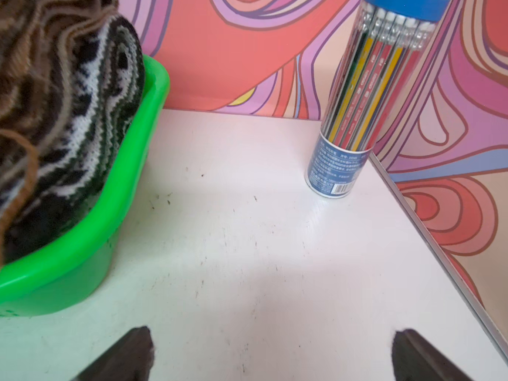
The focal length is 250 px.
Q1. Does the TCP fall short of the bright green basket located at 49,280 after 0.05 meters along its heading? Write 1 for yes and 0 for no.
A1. 0

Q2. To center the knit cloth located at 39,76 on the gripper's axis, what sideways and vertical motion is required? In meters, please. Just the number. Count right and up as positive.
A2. -0.134, 0.084

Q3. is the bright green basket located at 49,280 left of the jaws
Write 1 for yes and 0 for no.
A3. 1

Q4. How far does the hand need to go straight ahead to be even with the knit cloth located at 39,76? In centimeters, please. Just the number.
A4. 8.8

